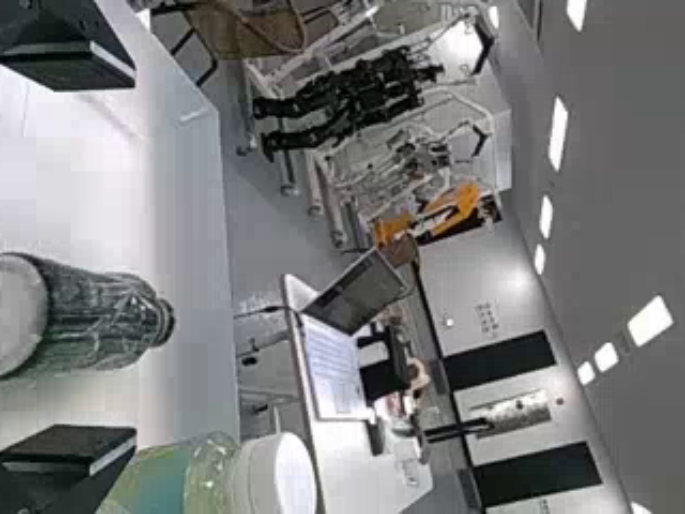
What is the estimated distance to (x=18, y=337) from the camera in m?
0.21

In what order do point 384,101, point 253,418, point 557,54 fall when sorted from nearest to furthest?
1. point 253,418
2. point 384,101
3. point 557,54

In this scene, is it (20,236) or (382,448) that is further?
(382,448)

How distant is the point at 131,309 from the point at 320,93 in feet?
9.88

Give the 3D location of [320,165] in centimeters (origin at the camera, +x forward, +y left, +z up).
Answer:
(453.4, 21.5, 88.6)

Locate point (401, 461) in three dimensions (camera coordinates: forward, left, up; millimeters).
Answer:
(1523, -195, -674)

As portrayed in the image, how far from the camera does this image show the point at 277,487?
0.18 metres

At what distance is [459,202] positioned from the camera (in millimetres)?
6082

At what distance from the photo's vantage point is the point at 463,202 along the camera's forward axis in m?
6.07

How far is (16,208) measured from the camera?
32.1 cm

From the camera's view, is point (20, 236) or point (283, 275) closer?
point (20, 236)

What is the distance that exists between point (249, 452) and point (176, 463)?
30mm

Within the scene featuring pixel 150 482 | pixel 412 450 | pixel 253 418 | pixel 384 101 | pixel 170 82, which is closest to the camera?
pixel 150 482

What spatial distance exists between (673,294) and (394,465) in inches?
125.14

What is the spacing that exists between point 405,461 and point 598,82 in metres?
3.69

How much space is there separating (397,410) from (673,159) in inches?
110.47

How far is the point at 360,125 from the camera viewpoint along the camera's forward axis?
3.33m

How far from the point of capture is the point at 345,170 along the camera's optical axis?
4992 mm

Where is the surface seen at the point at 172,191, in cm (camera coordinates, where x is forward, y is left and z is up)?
(46.1, 16.6, 6.4)

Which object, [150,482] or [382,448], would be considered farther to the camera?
[382,448]

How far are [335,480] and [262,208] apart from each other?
2.19 meters

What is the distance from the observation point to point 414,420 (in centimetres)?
181.2

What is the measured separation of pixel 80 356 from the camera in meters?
0.25
